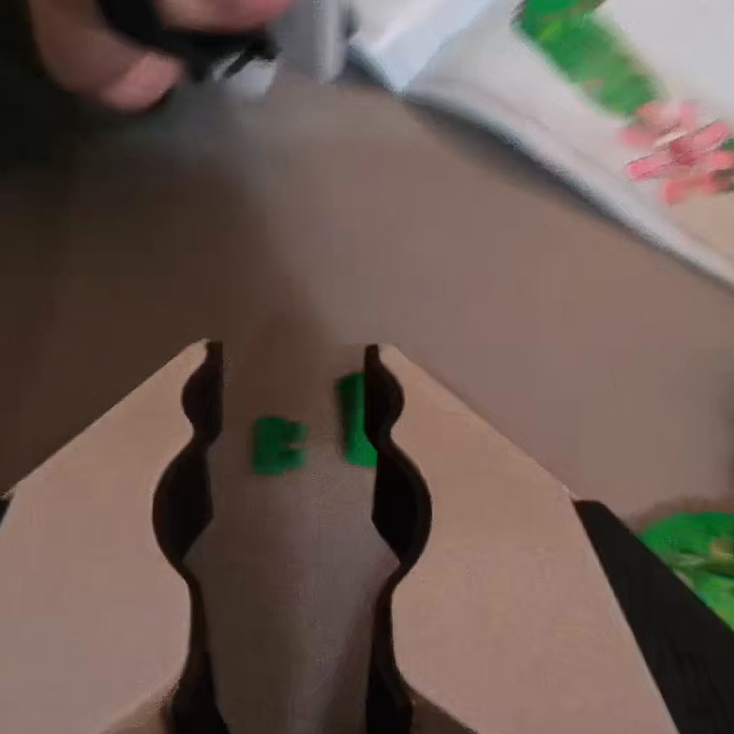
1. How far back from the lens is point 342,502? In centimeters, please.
20.1 cm, roughly.
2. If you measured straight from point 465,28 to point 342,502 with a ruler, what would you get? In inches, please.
7.3 in or so.
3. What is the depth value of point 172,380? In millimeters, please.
It's roughly 118 mm from the lens.
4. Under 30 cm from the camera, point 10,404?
yes
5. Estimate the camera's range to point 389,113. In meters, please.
It's 0.268 m away.
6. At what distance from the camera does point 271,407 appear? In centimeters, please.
Its depth is about 21.2 cm.
